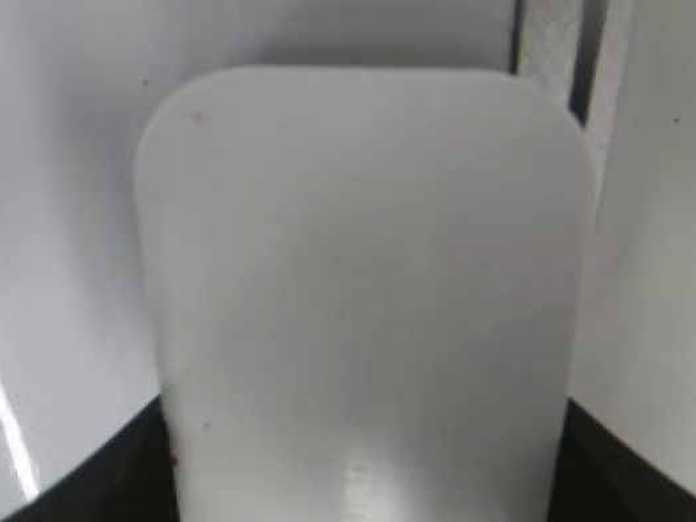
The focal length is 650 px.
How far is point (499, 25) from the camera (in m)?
0.114
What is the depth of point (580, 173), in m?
0.089
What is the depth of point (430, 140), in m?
0.087
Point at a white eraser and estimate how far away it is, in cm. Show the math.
Position in the image: (363, 345)
Opposite edges: (158, 353), (570, 353)
Apparent span = 570 - 158 = 412 px
Actual span ~ 6.2 cm
Depth = focal length * actual span / apparent span = 650 * 6.2 / 412 = 9.8 cm
